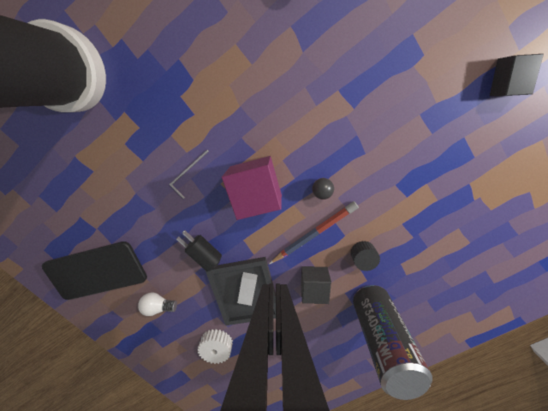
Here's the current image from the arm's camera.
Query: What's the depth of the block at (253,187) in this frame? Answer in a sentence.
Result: The block at (253,187) sits 29.6 cm from the camera.
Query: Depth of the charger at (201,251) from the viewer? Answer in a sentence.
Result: The distance between the camera and the charger at (201,251) comes out to 35.7 cm.
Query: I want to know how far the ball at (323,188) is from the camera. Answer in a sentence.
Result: From the lens, the ball at (323,188) is about 32.1 cm away.
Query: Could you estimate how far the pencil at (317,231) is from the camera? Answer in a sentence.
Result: In this image, the depth of the pencil at (317,231) is roughly 35.9 cm.
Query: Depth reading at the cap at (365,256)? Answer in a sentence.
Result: The cap at (365,256) lies at roughly 35.6 cm from the camera.
